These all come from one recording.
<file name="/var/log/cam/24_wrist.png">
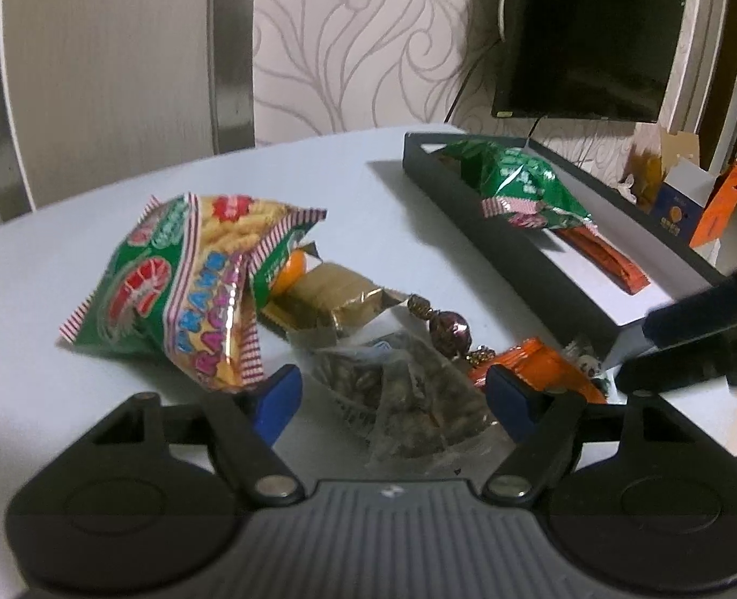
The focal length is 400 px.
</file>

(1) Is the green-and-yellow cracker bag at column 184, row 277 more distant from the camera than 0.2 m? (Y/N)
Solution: N.
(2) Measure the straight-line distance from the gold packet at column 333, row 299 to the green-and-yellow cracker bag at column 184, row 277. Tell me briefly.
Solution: I'd say 0.078 m.
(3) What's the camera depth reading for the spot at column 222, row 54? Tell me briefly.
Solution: The depth is 0.385 m.
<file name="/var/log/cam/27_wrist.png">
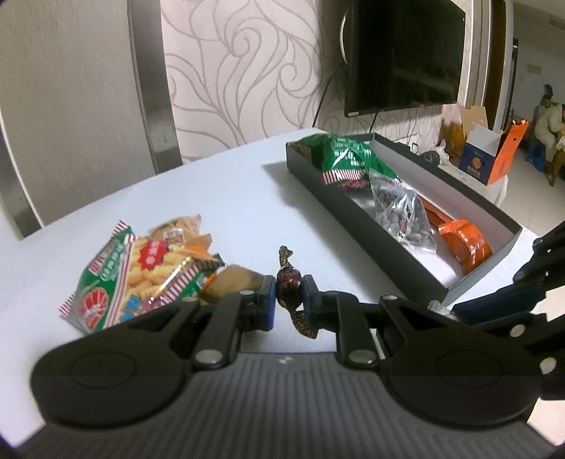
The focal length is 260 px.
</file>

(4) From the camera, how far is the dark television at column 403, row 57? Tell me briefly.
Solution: Around 0.653 m.
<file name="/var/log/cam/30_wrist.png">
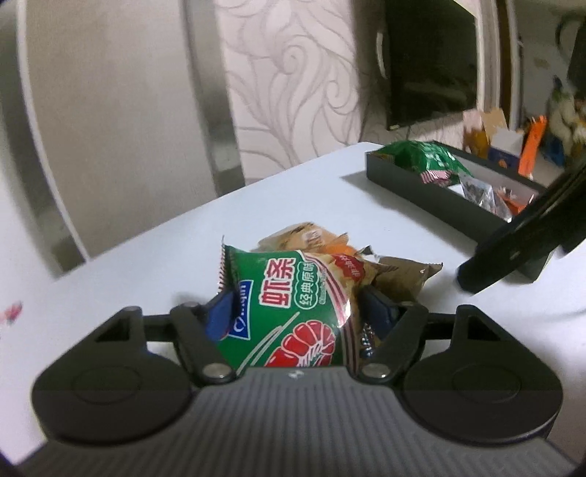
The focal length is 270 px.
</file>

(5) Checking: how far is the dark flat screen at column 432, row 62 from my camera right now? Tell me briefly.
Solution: That's 0.701 m.
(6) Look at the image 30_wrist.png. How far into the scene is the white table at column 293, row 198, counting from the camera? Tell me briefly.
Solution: About 0.369 m from the camera.
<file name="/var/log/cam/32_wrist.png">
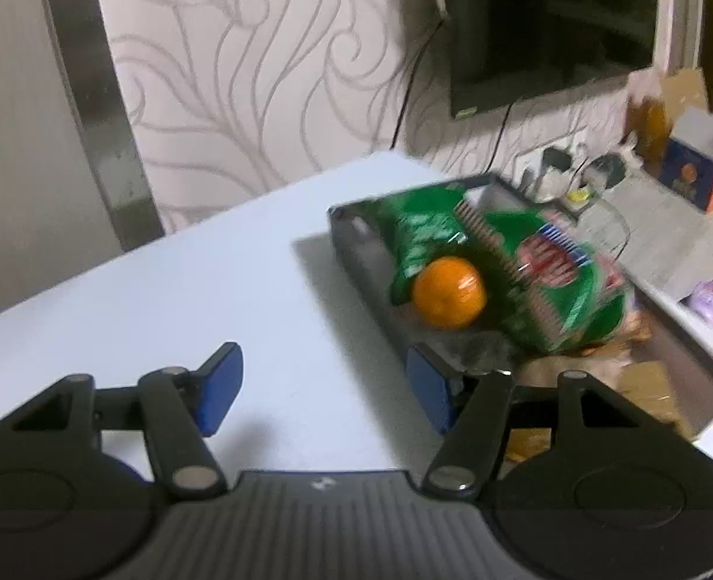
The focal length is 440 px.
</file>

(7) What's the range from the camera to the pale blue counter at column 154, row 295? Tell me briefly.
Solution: It's roughly 0.337 m from the lens.
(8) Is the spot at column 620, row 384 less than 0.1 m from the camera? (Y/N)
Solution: N.
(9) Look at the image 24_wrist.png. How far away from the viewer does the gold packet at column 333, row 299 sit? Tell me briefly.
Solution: Looks like 0.205 m.
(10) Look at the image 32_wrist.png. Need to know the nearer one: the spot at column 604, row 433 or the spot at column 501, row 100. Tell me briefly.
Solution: It looks like the spot at column 604, row 433 is nearer.
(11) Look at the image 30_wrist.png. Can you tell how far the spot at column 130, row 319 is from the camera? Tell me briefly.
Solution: Approximately 0.073 m.
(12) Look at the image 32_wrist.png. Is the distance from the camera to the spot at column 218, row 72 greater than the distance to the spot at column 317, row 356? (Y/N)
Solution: Y.
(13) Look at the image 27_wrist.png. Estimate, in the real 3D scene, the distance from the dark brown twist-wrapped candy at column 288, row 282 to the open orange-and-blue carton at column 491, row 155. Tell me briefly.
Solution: roughly 1.356 m
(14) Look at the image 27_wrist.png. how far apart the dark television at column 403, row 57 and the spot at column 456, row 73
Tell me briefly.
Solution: Roughly 0.568 m.
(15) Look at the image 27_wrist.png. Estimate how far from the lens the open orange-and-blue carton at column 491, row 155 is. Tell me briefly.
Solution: 0.974 m.
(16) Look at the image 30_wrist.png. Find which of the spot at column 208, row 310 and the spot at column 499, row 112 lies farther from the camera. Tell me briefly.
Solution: The farther one is the spot at column 499, row 112.
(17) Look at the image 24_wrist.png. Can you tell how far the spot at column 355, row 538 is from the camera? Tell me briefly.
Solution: Roughly 0.050 m from the viewpoint.
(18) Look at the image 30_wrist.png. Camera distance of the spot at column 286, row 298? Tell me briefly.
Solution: It's about 0.120 m away.
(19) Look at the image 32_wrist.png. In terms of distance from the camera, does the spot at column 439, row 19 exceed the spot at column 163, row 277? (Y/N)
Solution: Y.
